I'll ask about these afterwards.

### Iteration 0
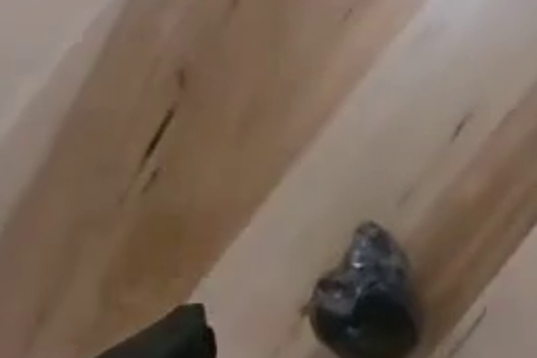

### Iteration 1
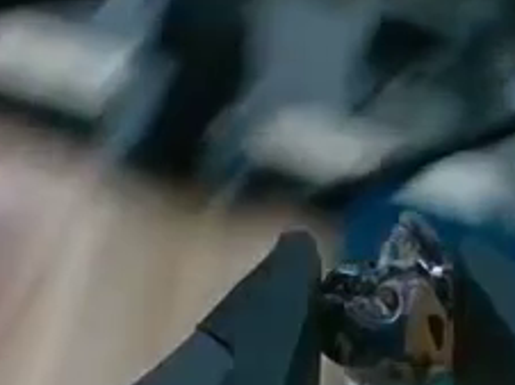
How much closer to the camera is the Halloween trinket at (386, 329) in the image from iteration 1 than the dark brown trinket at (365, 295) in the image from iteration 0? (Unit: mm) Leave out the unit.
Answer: 31
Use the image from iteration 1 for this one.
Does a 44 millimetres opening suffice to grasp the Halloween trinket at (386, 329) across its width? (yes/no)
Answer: yes
